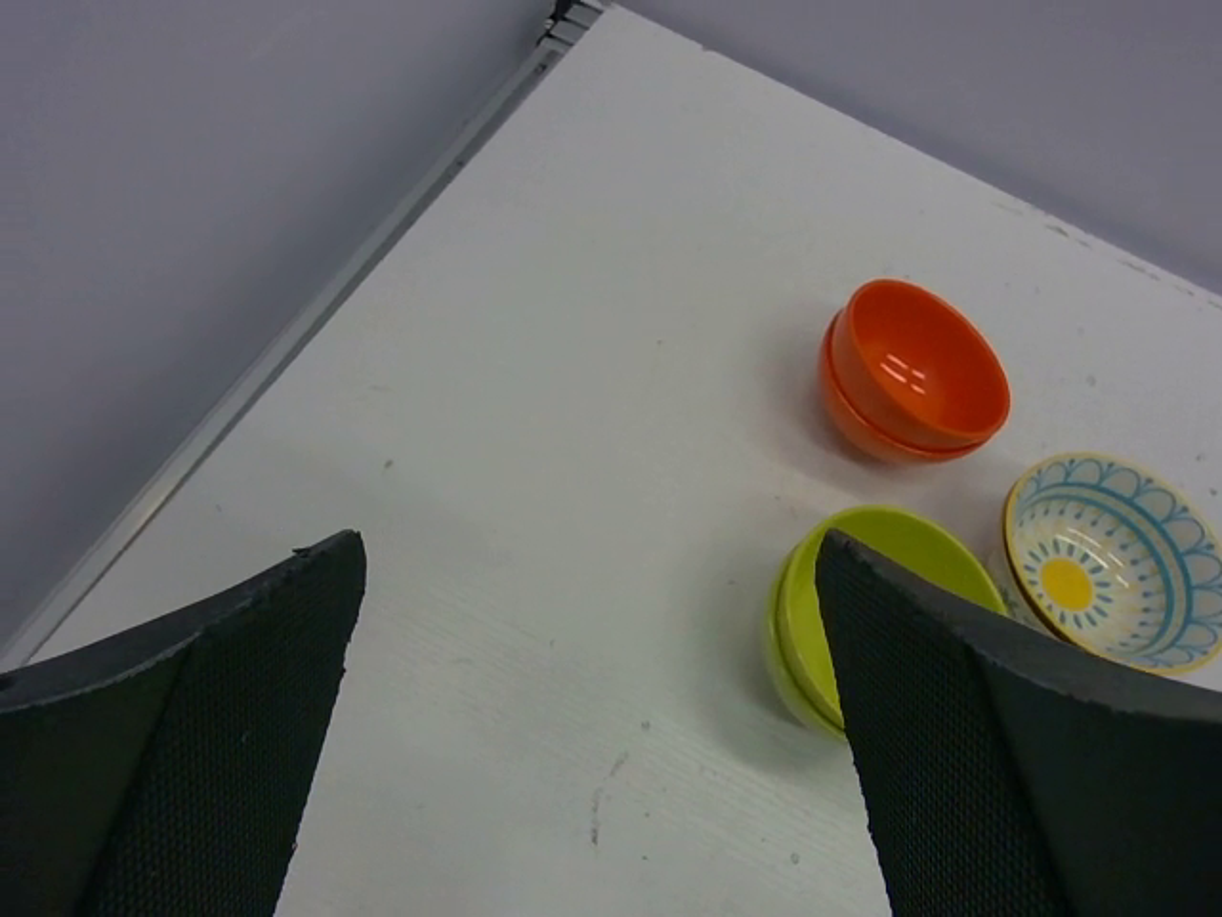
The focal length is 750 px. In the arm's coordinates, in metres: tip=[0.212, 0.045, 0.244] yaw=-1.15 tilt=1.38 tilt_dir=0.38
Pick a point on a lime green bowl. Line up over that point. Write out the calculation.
Lime green bowl: pixel (902, 535)
Going straight down, the gripper lands at: (509, 767)
Gap right in the picture ≈ 0.181 m
Gap up in the picture ≈ 0.100 m
Picture right, in the arm's axes = (cos(yaw), sin(yaw)) = (cos(-1.15), sin(-1.15)) = (0.408, -0.913)
Picture up, in the arm's axes = (-sin(yaw), cos(yaw)) = (0.913, 0.408)
Move = gap right × picture right + gap up × picture up = 0.181 × (0.408, -0.913) + 0.100 × (0.913, 0.408) = (0.165, -0.124) m
New position = tip + move = (0.212, 0.045) + (0.165, -0.124) = (0.377, -0.079) m
Length of the move = √(0.165² + (-0.124)²) = 0.206 m
Lined up to begin with (within 0.02 m)? 0.206 ≥ 0.02, so no
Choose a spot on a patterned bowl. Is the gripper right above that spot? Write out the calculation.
Patterned bowl: pixel (1114, 558)
Going straight down, the gripper lands at: (509, 767)
Gap right in the picture ≈ 0.348 m
Gap up in the picture ≈ 0.119 m
Picture right, in the arm's axes = (cos(yaw), sin(yaw)) = (cos(-1.15), sin(-1.15)) = (0.408, -0.913)
Picture up, in the arm's axes = (-sin(yaw), cos(yaw)) = (0.913, 0.408)
Move = gap right × picture right + gap up × picture up = 0.348 × (0.408, -0.913) + 0.119 × (0.913, 0.408) = (0.251, -0.269) m
New position = tip + move = (0.212, 0.045) + (0.251, -0.269) = (0.463, -0.224) m
Length of the move = √(0.251² + (-0.269)²) = 0.368 m
Lined up (within 0.02 m)? 0.368 ≥ 0.02, so no
